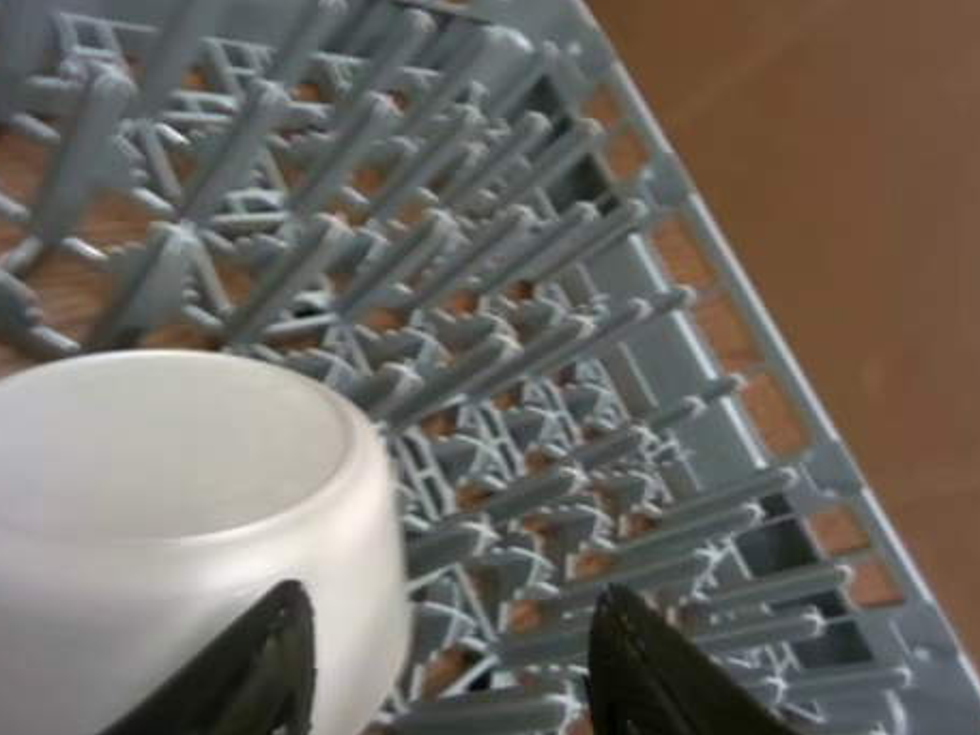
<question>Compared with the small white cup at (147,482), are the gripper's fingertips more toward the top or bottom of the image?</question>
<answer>The gripper's fingertips are nearer the bottom of the image than the small white cup at (147,482).</answer>
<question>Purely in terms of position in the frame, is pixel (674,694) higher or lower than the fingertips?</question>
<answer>Pixel (674,694) is lower in the frame.</answer>
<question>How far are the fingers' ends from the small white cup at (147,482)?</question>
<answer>I estimate 8 cm.</answer>
